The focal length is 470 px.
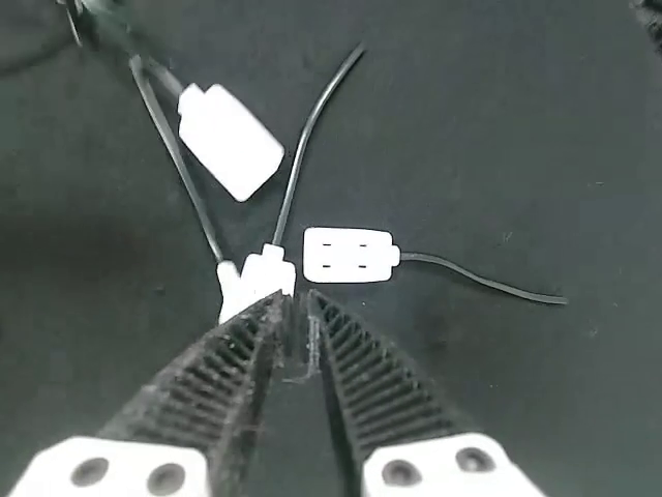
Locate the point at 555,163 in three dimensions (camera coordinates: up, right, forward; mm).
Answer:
(53, 156, 320)

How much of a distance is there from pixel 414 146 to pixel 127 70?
0.169m

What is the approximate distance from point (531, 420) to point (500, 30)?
261 mm

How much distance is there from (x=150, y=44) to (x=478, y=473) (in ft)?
0.839

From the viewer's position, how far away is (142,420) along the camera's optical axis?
8.4cm

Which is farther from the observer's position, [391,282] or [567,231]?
[567,231]

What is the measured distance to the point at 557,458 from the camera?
1.083 ft

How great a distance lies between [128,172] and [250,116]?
0.072 metres

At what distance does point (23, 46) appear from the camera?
9.29 inches

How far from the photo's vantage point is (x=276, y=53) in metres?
0.269

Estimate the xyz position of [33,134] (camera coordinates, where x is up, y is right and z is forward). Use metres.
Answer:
(0.055, -0.148, 0.239)

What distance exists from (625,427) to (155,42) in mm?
405

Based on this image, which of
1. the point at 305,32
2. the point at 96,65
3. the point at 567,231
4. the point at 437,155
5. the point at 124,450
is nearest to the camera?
the point at 124,450

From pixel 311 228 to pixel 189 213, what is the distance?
7.0 cm

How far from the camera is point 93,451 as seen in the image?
7.4 cm

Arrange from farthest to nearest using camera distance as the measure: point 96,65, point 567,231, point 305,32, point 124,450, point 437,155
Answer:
point 567,231 → point 437,155 → point 305,32 → point 96,65 → point 124,450

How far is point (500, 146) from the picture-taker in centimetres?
30.8

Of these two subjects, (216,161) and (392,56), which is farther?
(392,56)

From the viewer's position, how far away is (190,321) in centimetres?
26.3

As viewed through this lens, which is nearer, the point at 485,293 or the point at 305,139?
the point at 305,139

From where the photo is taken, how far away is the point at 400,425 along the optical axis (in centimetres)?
8.6

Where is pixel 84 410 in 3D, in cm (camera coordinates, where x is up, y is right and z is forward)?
(-9.0, -12.8, 25.1)

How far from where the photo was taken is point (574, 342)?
1.082 ft
